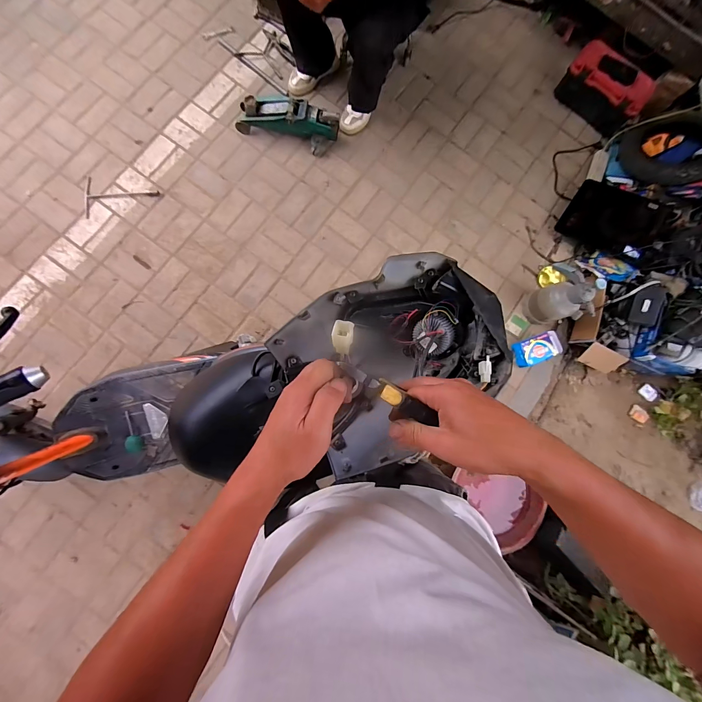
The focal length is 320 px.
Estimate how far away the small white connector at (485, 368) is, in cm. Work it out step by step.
Edges: (486, 356), (486, 384)
Actual span ≈ 4.0 cm
Apparent span = 384 − 356 = 28 px
Depth = focal length × actual span ÷ apparent span = 320 × 4.0 ÷ 28 = 45.7 cm
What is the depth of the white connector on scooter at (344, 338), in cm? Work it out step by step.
Edges: (346, 321), (341, 356)
Actual span ≈ 3.2 cm
Apparent span = √((346 − 341)² + (356 − 321)²) = 35 px
Depth = focal length × actual span ÷ apparent span = 320 × 3.2 ÷ 35 = 29.3 cm
